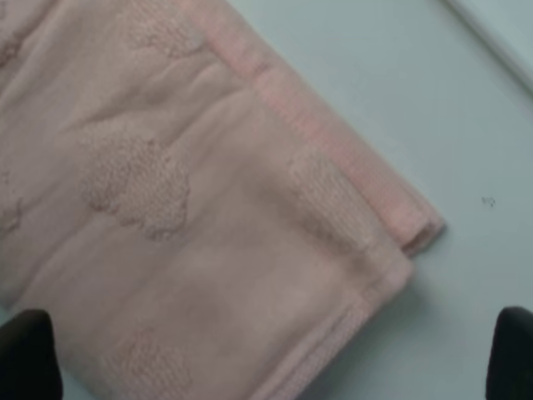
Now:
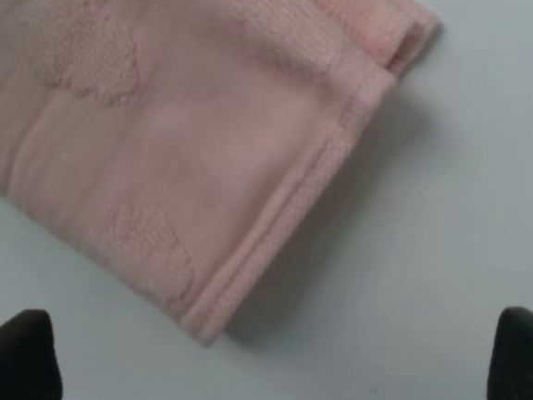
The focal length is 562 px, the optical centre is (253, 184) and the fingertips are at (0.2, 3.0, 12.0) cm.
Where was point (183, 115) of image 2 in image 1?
[219, 259]
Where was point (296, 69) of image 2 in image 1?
[335, 242]
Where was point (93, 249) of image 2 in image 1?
[99, 380]
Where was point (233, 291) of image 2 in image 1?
out of view
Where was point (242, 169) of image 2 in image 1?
[267, 321]
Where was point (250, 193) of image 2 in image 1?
[271, 346]
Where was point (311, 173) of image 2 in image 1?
[330, 336]
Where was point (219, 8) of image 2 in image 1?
[279, 178]
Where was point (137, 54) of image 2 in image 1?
[189, 197]
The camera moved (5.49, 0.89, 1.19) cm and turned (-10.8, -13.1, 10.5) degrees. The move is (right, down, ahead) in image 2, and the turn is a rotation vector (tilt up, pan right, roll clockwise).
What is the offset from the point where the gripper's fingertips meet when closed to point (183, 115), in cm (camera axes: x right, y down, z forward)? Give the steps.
Match in image 1: (219, 259)
Lens distortion: small
With the camera's turn undone = (219, 259) rotated by (10.8, 13.1, -10.5) degrees = (353, 146)
Disparity in x = 353 − 183 = 170 px
Pixels from centre = 353 − 253 = 100 px
Depth = (focal length × move right − pixels from centre × move ahead) ÷ disparity = (562 × 5.49 − 100 × 1.19) ÷ 170 = (3085.38 − 119) ÷ 170 = 2966.38 ÷ 170 = 17.4 cm
Right of the camera = (x − centre x) × depth ÷ focal length = (183 − 253) × 17.4 ÷ 562 = -2.2 cm
Down from the camera = (y − centre y) × depth ÷ focal length = (115 − 184) × 17.4 ÷ 562 = -2.1 cm
Offset = (right, down, depth) − fingertips = (-2.2, -2.1, 17.4) − (0.2, 3.0, 12.0) = (-2.4, -5.1, 5.4) cm
Between the fingers? no
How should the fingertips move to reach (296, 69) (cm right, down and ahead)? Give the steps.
Match in image 1: (335, 242)
Lens distortion: small
With the camera's turn undone = (335, 242) rotated by (10.8, 13.1, -10.5) degrees = (473, 107)
Disparity in x = 473 − 296 = 177 px
Pixels from centre = 473 − 253 = 220 px
Depth = (focal length × move right − pixels from centre × move ahead) ÷ disparity = (562 × 5.49 − 220 × 1.19) ÷ 177 = (3085.38 − 261.8) ÷ 177 = 2823.58 ÷ 177 = 16.0 cm
Right of the camera = (x − centre x) × depth ÷ focal length = (296 − 253) × 16.0 ÷ 562 = 1.2 cm
Down from the camera = (y − centre y) × depth ÷ focal length = (69 − 184) × 16.0 ÷ 562 = -3.3 cm
Offset = (right, down, depth) − fingertips = (1.2, -3.3, 16.0) − (0.2, 3.0, 12.0) = (1.0, -6.3, 4.0) cm
Between the fingers? no
